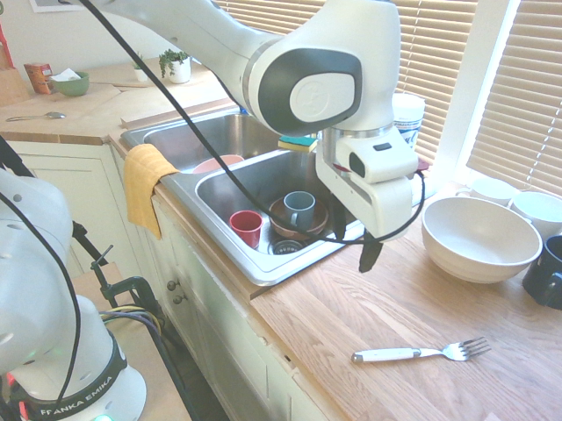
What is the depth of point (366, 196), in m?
0.424
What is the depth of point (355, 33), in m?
0.335
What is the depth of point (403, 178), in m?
0.391
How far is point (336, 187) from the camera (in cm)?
49.9
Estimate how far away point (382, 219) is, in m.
0.393
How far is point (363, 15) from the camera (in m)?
0.331
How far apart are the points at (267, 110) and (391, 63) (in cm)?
14.2
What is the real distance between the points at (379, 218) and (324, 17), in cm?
21.7
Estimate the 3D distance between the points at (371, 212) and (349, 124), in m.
0.107
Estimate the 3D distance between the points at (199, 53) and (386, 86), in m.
0.209
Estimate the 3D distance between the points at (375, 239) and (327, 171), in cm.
12.4
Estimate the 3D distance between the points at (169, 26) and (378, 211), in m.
0.296
